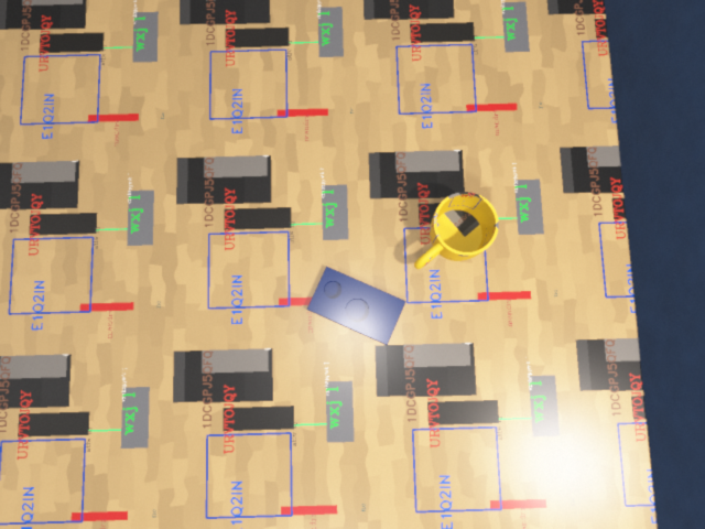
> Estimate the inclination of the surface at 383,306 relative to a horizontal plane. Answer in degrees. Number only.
0
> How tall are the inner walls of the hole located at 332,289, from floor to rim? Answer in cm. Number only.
0.9
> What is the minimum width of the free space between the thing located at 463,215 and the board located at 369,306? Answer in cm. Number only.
4.1
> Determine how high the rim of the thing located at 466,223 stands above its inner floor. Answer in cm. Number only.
5.8
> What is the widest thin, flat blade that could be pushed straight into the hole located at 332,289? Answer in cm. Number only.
2.1
